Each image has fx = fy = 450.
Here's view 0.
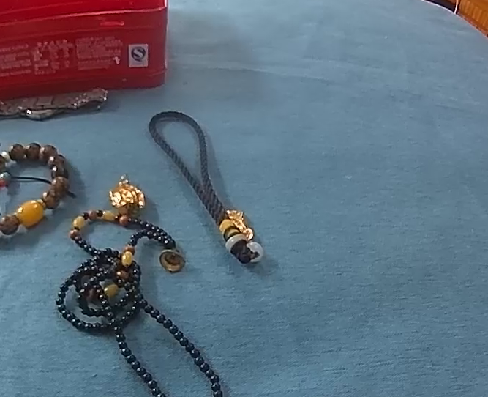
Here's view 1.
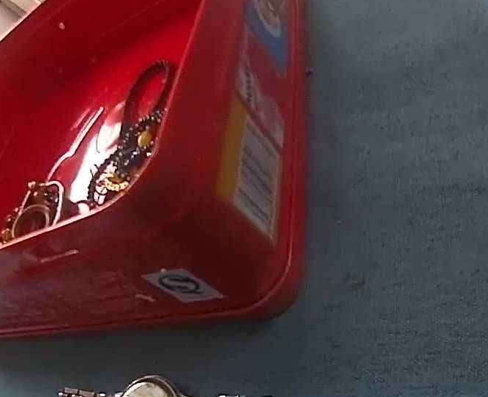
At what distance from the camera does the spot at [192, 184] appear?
Roughly 0.097m.
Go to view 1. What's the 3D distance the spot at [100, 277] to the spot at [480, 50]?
It's about 0.153m.
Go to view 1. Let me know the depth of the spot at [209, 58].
Estimated at 0.112m.
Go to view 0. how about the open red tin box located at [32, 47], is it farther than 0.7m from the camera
No
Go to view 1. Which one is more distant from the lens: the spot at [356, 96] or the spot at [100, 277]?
The spot at [356, 96] is further.
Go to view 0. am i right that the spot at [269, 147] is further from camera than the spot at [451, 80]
No
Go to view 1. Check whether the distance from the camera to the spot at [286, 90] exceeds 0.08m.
Yes
